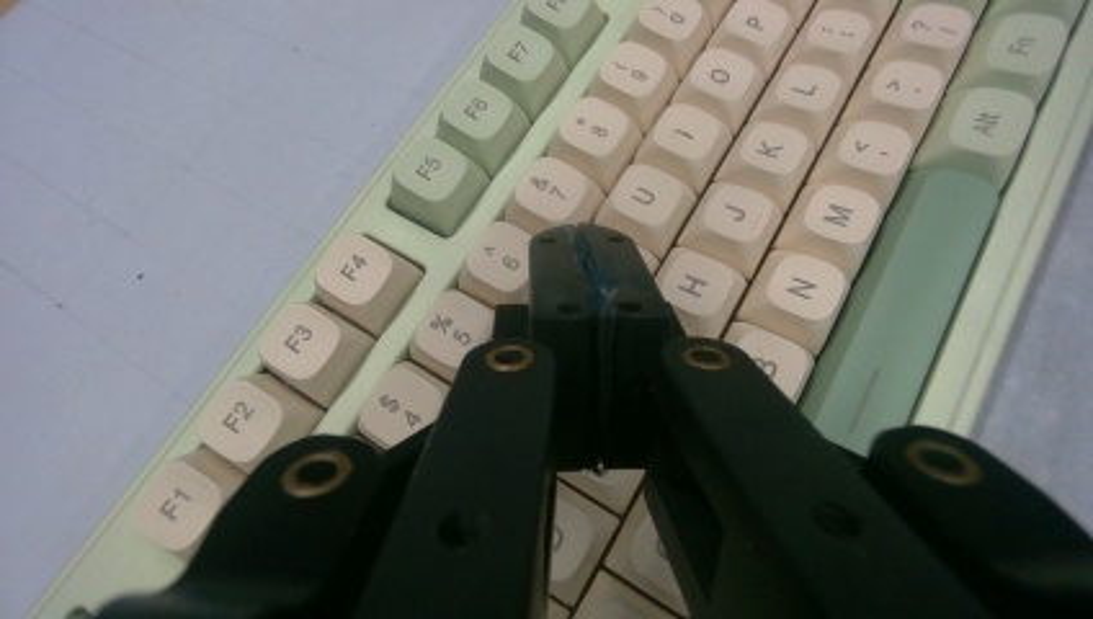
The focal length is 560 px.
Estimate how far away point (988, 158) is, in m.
0.117
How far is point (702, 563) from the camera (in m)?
0.070
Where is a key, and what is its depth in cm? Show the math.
Pixel: (702, 277)
Edges: (661, 274), (732, 312)
Span in pixels = √((732 − 661)² + (312 − 274)²) = 81 px
True span ≈ 1.6 cm
Distance = focal length × true span ÷ span in pixels = 560 × 1.6 ÷ 81 = 11.1 cm
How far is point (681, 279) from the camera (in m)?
0.116
